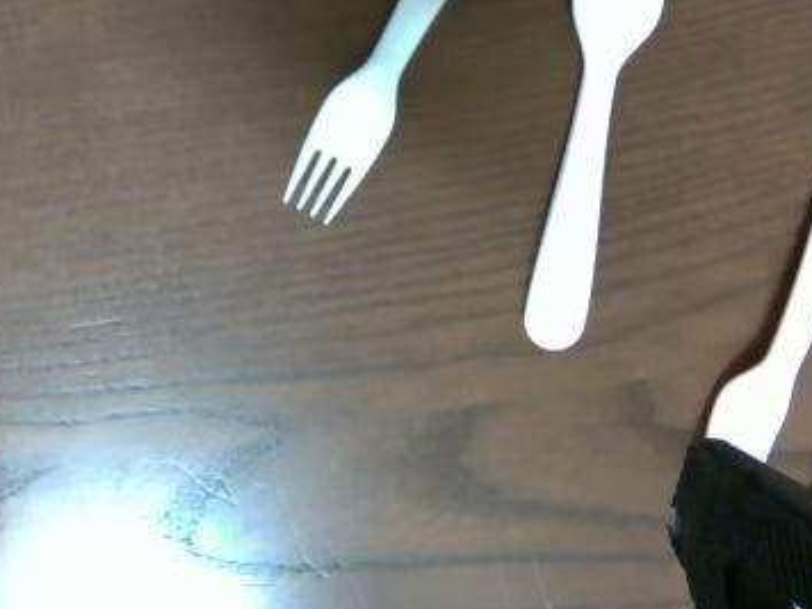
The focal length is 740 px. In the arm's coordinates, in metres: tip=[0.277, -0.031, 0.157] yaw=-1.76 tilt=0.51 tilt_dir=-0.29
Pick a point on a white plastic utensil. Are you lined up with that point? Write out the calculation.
White plastic utensil: at (749, 413)
Where the gripper would land: (298, 351)
Offset right in the image ≈ 0.164 m
Offset up in the image ≈ -0.023 m
Image right, in the arm's axes = (cos(yaw), sin(yaw)) = (cos(-1.76), sin(-1.76)) = (-0.188, -0.982)
Image up, in the arm's axes = (-sin(yaw), cos(yaw)) = (0.982, -0.188)
Move = offset right × image right + offset up × image up = 0.164 × (-0.188, -0.982) + (-0.023) × (0.982, -0.188) = (-0.053, -0.157) m
Target = tip + move = (0.277, -0.031) + (-0.053, -0.157) = (0.224, -0.188) m
Length of the move = √((-0.053)² + (-0.157)²) = 0.166 m
Lined up (within 0.02 m)? 0.166 ≥ 0.02, so no
